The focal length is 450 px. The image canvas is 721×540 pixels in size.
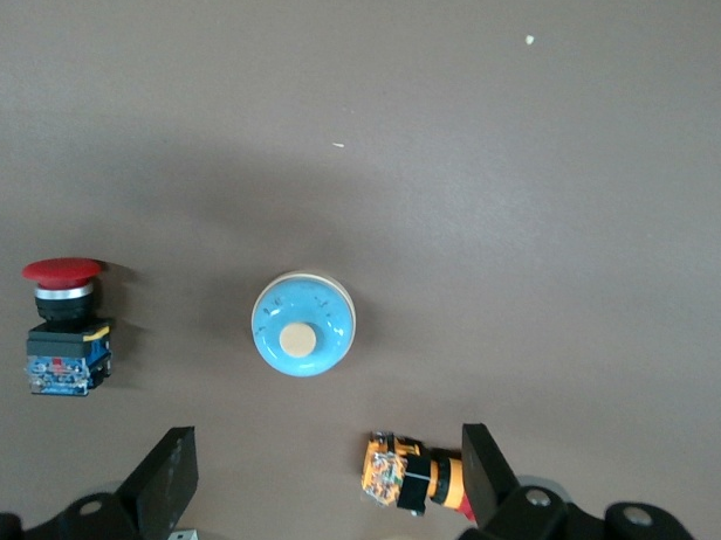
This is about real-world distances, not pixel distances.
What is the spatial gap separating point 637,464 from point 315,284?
0.841 ft

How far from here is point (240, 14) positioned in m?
0.26

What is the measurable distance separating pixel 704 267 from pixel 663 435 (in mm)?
118

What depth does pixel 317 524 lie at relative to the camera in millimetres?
314

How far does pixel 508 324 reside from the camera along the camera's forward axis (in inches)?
11.57

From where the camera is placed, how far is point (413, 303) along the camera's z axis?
290mm

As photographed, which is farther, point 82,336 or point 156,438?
point 156,438

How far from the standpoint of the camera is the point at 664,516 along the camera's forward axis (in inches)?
3.74

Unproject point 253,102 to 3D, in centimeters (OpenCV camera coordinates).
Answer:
(-6.4, -10.0, 26.8)

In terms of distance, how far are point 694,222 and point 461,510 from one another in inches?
9.22

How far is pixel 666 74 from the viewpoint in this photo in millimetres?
271

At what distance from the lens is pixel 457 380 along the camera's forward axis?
29.9 cm

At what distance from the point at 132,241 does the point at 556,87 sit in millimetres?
275

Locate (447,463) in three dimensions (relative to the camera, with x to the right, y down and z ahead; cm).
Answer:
(5.5, 12.3, 28.7)

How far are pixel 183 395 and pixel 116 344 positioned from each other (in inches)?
2.12

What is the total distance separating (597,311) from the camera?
0.964 feet

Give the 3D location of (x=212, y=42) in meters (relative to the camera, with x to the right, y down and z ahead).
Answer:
(-0.086, -0.133, 0.262)

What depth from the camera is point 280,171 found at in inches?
10.81

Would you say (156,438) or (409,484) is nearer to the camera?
(409,484)

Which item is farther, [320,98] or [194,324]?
[194,324]

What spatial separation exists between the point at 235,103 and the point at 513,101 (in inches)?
6.54
